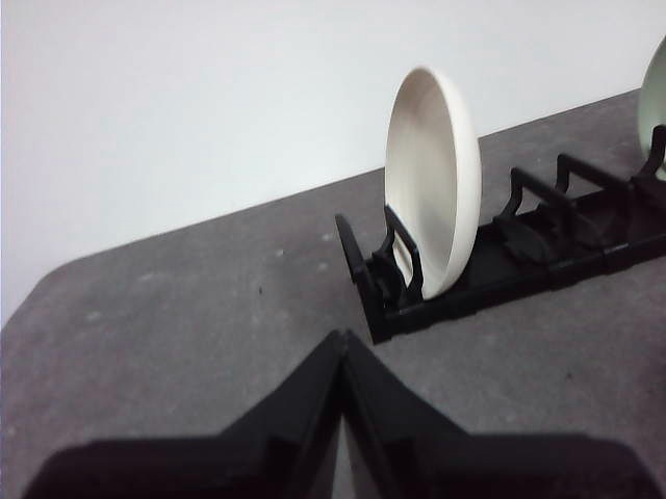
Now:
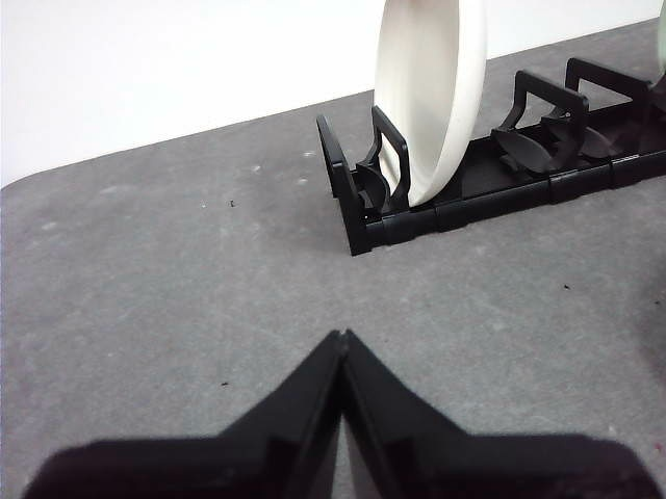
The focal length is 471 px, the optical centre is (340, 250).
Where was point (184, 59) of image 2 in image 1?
[211, 153]
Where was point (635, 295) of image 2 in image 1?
[630, 385]
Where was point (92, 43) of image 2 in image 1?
[128, 143]
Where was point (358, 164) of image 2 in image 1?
[374, 254]
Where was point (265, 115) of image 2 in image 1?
[284, 196]
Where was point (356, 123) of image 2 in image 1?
[369, 204]
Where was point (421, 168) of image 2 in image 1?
[432, 260]
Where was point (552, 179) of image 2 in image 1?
[550, 269]
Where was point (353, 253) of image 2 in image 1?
[374, 341]
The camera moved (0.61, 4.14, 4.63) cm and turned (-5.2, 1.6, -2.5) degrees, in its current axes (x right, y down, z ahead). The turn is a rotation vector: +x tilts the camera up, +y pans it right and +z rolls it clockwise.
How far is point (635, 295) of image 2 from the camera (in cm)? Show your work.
Match in image 1: (630, 385)
Lens distortion: small
With the camera's turn undone = (630, 385) rotated by (5.2, -1.6, 2.5) degrees = (601, 350)
Disparity in y = 350 - 295 = 55 px
Pixels from centre = 350 - 250 = 100 px
Depth = (focal length * move down - pixels from centre * move ahead) / disparity = (471 * 4.14 - 100 * 4.63) / 55 = (1949.94 - 463) / 55 = 1486.94 / 55 = 27.0 cm
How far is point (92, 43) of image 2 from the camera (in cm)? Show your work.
Match in image 1: (128, 143)
Lens distortion: small
With the camera's turn undone = (128, 143) rotated by (5.2, -1.6, 2.5) degrees = (112, 85)
Disparity in y = 85 - 43 = 42 px
Pixels from centre = 85 - 250 = -165 px
Depth = (focal length * move down - pixels from centre * move ahead) / disparity = (471 * 4.14 - (-165) * 4.63) / 42 = (1949.94 - (-763.95)) / 42 = 2713.89 / 42 = 64.6 cm
